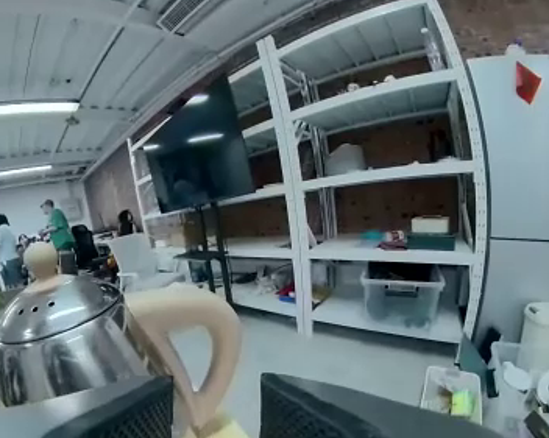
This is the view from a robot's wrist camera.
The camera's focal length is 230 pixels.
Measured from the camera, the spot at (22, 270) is 2.3 m away.
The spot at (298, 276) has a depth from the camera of 1.5 m.
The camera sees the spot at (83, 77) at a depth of 2.1 m.
